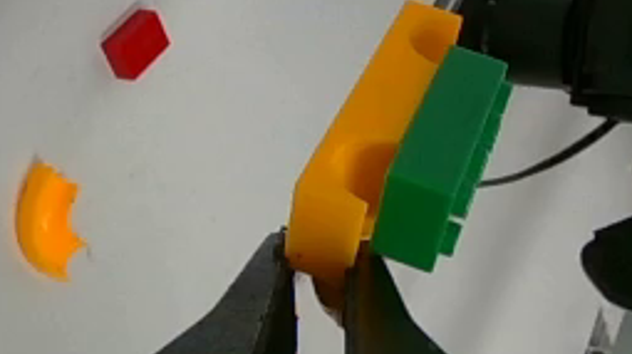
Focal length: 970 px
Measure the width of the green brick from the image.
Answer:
12 mm
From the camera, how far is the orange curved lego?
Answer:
127 mm
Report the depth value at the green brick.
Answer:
126 mm
